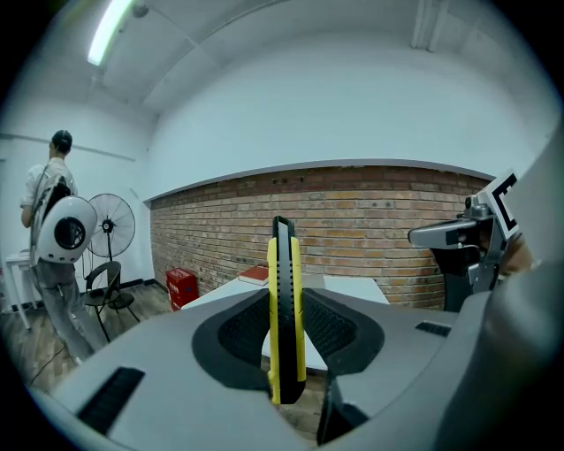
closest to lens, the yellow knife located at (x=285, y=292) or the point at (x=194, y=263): The yellow knife located at (x=285, y=292).
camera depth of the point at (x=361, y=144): 573 mm.
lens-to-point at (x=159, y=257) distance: 1547 mm.
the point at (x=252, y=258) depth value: 965 mm.
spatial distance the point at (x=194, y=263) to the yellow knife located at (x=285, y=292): 1488 mm.
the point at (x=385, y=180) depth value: 655 mm.
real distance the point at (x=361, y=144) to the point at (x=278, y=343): 823 mm.
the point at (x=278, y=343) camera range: 87 mm.
